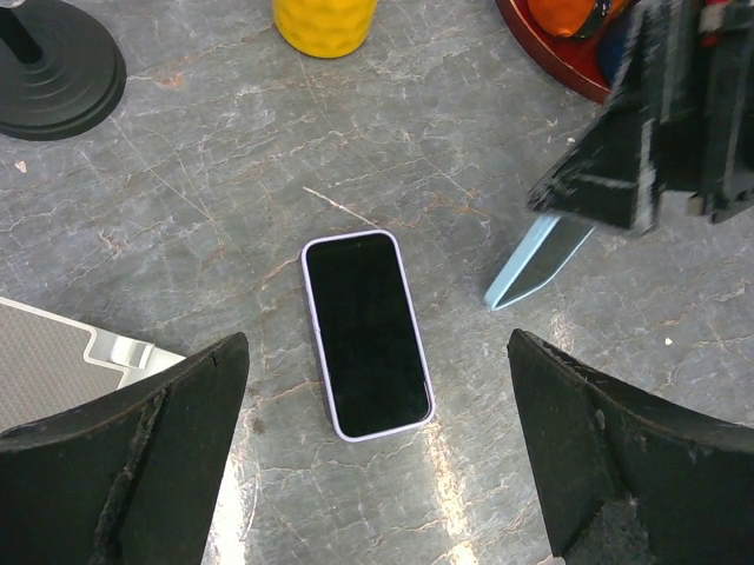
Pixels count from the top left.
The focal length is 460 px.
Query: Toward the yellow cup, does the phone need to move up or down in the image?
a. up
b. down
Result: a
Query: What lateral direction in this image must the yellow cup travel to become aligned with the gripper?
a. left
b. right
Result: b
